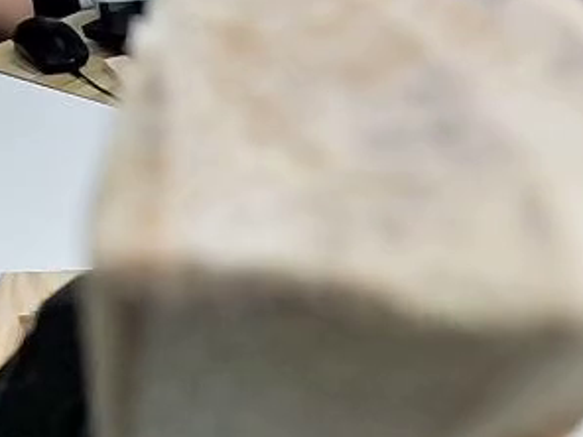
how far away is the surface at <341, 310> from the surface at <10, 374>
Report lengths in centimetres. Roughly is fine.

The distance from the surface at <10, 374> to the surface at <341, 310> is 4 cm.

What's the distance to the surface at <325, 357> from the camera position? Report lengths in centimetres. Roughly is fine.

Looking through the camera, the surface at <325, 357> is about 4 cm away.

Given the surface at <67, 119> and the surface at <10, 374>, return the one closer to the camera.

Out of the surface at <67, 119> and the surface at <10, 374>, closest to the camera is the surface at <10, 374>.

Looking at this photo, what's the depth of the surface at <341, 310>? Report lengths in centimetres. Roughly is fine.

The estimated depth of the surface at <341, 310> from the camera is 4 cm.

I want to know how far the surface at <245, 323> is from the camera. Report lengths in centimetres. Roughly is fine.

Looking through the camera, the surface at <245, 323> is about 4 cm away.

